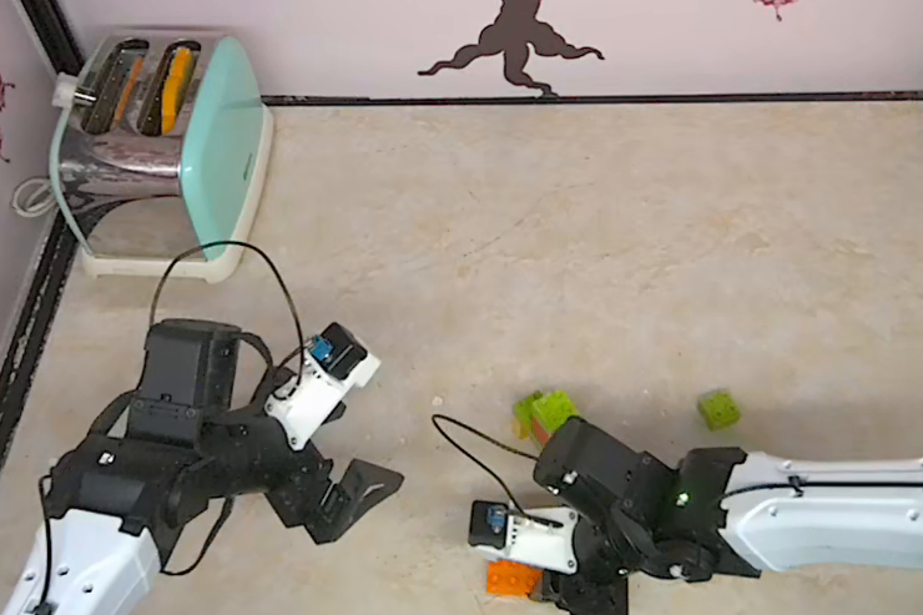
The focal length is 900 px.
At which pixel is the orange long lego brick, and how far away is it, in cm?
(505, 578), 83.2 cm
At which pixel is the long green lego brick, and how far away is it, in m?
(541, 416), 0.820 m
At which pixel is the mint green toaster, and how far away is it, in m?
(162, 145), 0.951 m
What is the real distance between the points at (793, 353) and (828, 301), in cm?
7.9
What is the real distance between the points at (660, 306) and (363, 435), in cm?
36.8
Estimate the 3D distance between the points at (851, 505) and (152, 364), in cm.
45.5
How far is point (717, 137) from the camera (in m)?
1.21
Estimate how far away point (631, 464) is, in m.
0.68
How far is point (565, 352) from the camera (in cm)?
99.8
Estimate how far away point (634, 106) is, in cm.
122.3
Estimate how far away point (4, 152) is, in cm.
106.2
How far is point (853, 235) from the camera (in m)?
1.09
